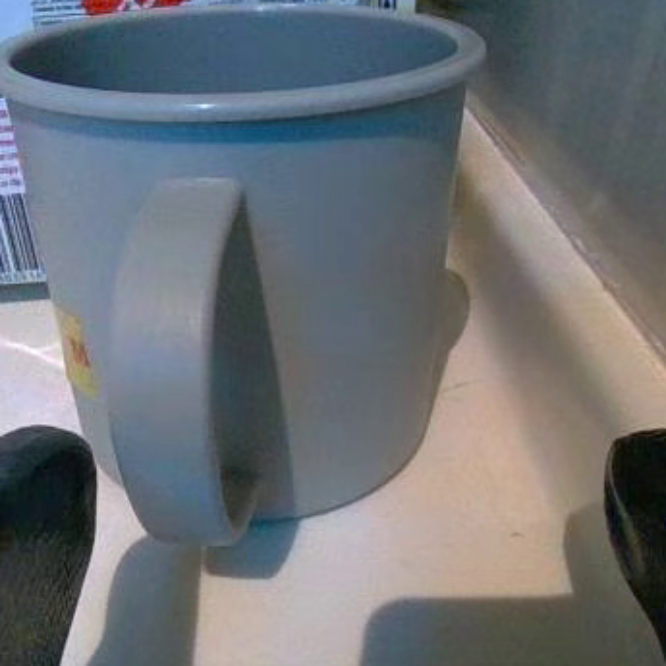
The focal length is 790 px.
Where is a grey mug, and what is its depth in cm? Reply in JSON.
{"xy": [255, 234], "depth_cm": 10.9}
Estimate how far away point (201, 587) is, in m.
0.133
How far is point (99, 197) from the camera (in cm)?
11.3
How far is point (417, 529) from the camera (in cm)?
14.2
